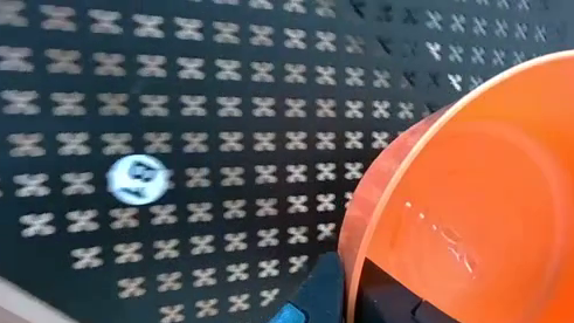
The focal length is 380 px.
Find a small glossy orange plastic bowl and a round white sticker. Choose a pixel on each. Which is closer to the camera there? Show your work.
Small glossy orange plastic bowl: at (518, 212), depth ≈ 14.4 cm
Round white sticker: at (138, 173), depth ≈ 11.6 cm
Compare the depths: 11.6 < 14.4
Closer to the camera: round white sticker
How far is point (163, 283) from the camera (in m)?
0.125
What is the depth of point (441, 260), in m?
0.143
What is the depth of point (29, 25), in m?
0.100
